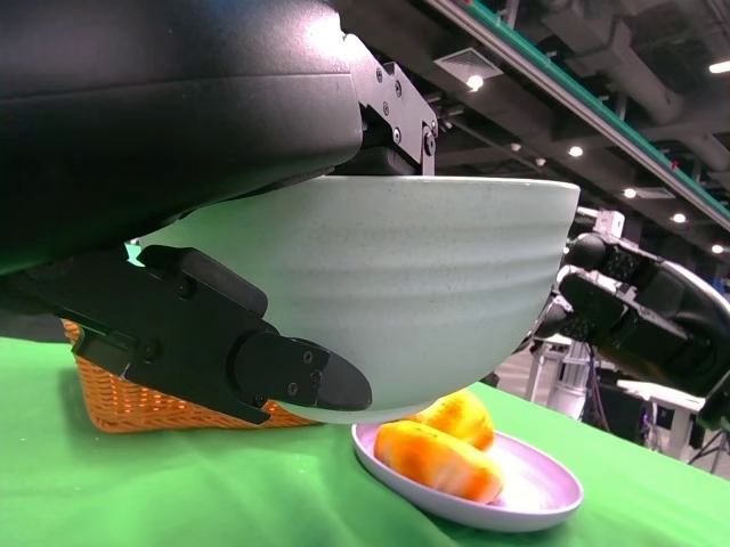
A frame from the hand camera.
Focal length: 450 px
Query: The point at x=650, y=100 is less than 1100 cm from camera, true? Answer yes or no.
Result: Yes
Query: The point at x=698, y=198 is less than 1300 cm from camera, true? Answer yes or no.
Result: Yes
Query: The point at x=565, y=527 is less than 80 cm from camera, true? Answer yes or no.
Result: Yes
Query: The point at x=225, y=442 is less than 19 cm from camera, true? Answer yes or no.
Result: No
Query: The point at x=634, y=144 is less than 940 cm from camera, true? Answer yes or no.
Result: Yes
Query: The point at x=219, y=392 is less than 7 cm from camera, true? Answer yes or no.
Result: No
